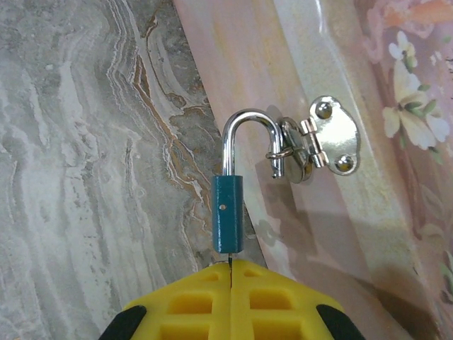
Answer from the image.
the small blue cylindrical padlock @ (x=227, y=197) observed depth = 0.09 meters
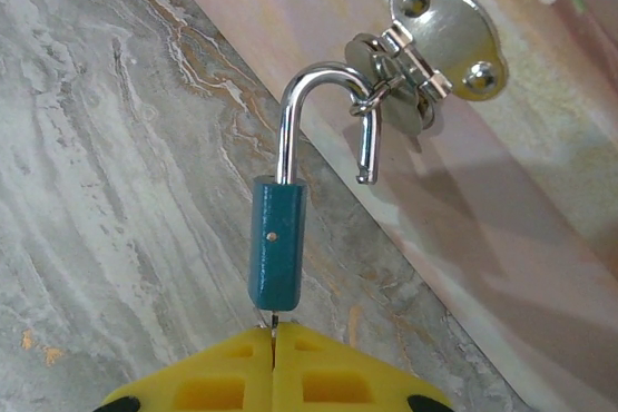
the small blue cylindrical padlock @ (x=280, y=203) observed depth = 0.08 meters
